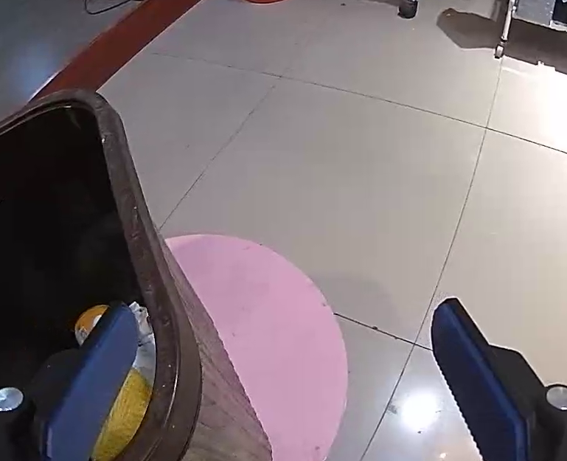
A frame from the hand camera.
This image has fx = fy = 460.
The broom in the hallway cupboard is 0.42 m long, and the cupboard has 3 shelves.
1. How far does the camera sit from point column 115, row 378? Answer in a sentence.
The camera sees point column 115, row 378 at a depth of 102 mm.
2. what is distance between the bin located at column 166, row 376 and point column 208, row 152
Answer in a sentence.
The distance separating the bin located at column 166, row 376 and point column 208, row 152 is roughly 974 mm.
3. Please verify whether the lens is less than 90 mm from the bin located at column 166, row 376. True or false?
False
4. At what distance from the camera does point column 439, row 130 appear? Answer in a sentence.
From the lens, point column 439, row 130 is about 1044 mm away.
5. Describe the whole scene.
The view looks down at a floor of large, pale, shiny tiles with dark seams. On the left is an open dark bin holding something yellow, something orange and something whitish, with a flat pink rounded shape beside it. Two blue gripper fingers reach in from the bottom corners, and a reddish-brown strip runs along the top left.
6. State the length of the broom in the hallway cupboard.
0.42 m
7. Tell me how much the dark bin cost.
I can't tell what the bin cost from a photo.
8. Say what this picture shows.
A dark bin with a few items inside stands by a pink rounded shape on a pale tiled floor, with two blue gripper fingers at the lower edges.
